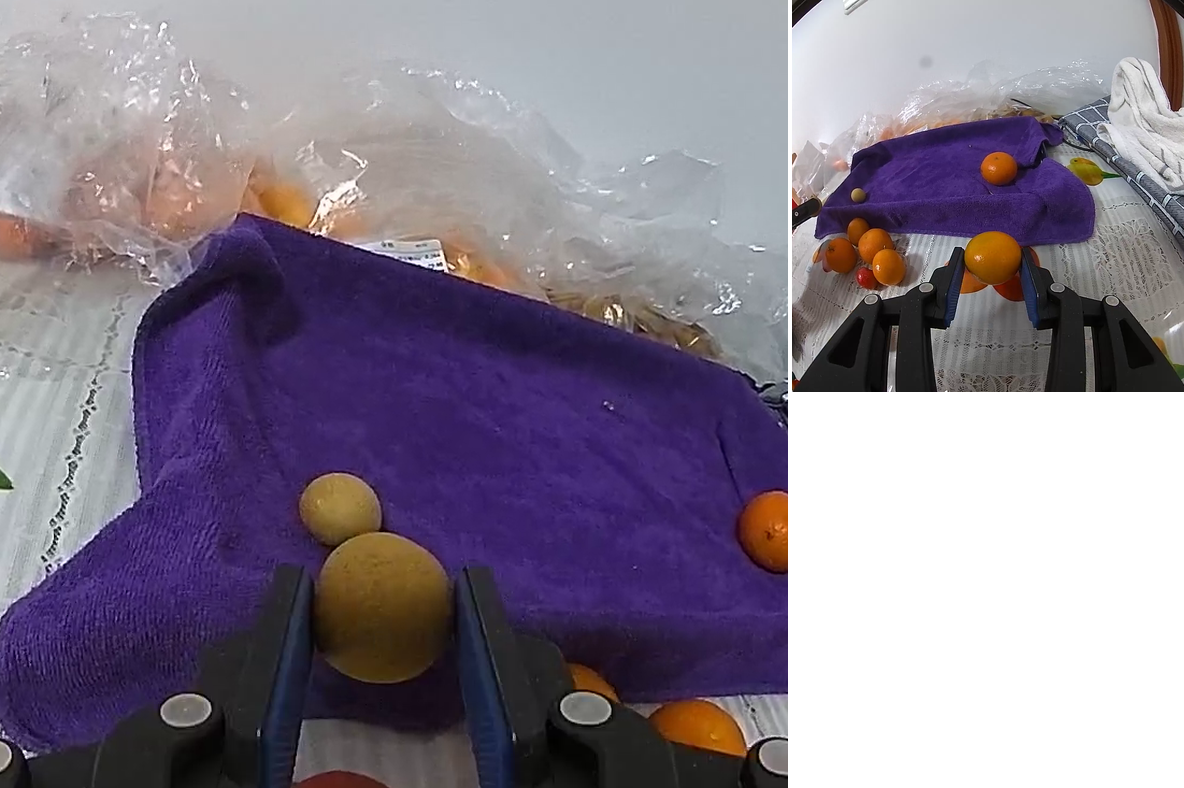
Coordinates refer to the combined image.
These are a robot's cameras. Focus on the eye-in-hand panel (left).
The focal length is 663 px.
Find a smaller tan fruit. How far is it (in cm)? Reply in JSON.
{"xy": [339, 506], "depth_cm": 19.6}
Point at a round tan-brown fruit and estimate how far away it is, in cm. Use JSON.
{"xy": [382, 604], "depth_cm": 11.1}
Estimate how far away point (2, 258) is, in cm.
26.6
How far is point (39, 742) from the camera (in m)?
0.12
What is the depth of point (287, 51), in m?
0.36
